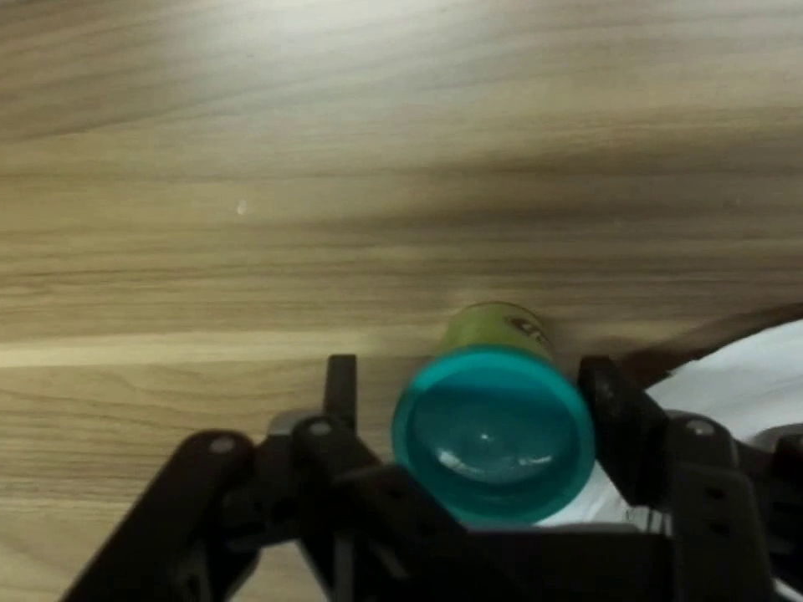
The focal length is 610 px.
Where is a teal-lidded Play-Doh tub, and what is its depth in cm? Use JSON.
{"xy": [493, 444], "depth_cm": 16.2}
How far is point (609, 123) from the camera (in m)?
0.175
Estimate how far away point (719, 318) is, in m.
0.188
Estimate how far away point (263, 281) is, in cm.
21.3
